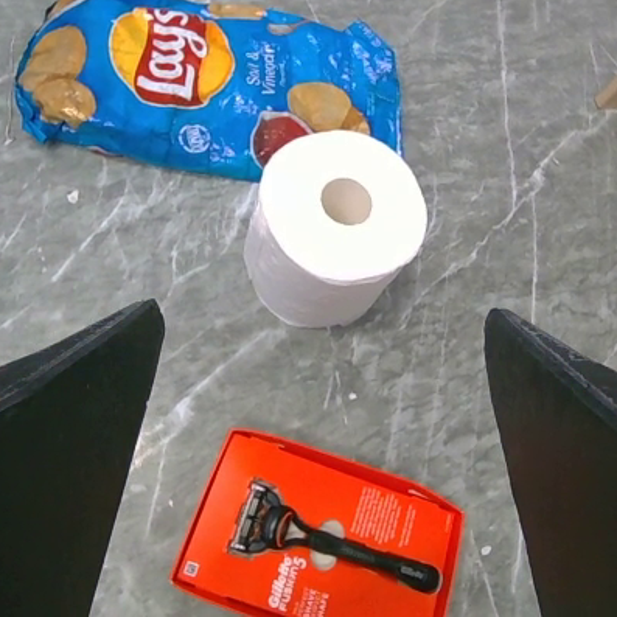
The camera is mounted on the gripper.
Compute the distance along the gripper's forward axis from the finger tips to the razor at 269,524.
2.8 cm

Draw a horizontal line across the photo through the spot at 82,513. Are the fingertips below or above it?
above

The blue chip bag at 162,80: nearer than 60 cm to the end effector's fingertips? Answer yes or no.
yes

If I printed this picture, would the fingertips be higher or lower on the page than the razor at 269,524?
higher

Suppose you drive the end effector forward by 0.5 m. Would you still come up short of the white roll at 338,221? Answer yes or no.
no

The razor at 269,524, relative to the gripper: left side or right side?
left

